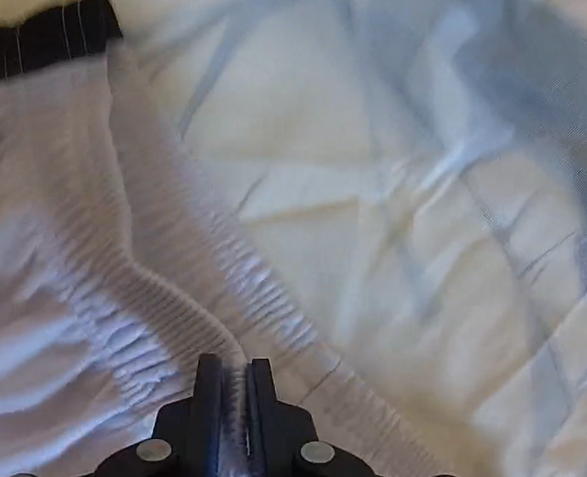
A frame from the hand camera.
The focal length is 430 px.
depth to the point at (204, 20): 0.168 m
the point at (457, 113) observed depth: 0.170 m
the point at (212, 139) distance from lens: 0.160 m
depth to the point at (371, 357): 0.151 m
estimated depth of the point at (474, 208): 0.168 m
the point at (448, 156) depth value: 0.168 m
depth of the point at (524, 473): 0.145 m
